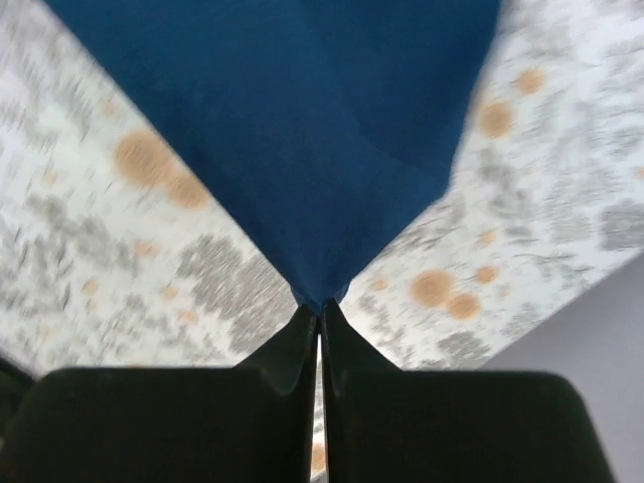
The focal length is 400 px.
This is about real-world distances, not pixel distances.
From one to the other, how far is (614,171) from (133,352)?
1.574 ft

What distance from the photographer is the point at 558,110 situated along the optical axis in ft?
1.082

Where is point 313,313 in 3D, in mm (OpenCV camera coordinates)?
(-3, 20, 116)

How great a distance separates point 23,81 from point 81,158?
64 millimetres

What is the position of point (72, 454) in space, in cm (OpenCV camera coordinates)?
(-1.9, 1.6, 3.0)

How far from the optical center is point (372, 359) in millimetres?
84

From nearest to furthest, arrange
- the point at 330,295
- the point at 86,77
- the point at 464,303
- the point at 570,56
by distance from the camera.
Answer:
the point at 330,295
the point at 86,77
the point at 570,56
the point at 464,303

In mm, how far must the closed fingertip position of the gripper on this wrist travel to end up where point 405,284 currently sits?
243

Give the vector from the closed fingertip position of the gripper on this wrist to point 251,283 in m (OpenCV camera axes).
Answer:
(-0.064, 0.015, 0.215)

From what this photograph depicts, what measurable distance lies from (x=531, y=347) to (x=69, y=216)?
46.1 centimetres

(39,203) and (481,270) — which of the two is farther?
(481,270)

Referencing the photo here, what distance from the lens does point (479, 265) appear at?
1.237 feet

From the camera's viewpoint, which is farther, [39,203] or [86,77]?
[39,203]

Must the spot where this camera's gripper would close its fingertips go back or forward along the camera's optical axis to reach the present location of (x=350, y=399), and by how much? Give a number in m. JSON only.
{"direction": "back", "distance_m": 0.115}

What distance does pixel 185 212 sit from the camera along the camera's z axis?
0.335m

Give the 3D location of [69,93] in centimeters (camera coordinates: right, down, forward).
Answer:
(-19.0, -11.5, 29.4)

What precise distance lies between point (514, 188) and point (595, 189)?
0.257 feet

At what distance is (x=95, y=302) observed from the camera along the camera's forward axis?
358 mm

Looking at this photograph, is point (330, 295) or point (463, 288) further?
point (463, 288)

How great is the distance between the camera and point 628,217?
372 mm

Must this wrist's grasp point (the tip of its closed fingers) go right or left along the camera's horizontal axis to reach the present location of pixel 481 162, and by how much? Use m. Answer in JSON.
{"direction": "right", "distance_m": 0.139}

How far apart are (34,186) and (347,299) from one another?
28.2 centimetres

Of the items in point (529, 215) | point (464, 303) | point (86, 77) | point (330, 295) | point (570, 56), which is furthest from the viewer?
point (464, 303)

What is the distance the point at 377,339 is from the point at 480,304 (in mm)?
108

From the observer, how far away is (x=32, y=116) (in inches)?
11.73

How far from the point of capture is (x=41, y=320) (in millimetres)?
360

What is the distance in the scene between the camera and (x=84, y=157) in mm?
312
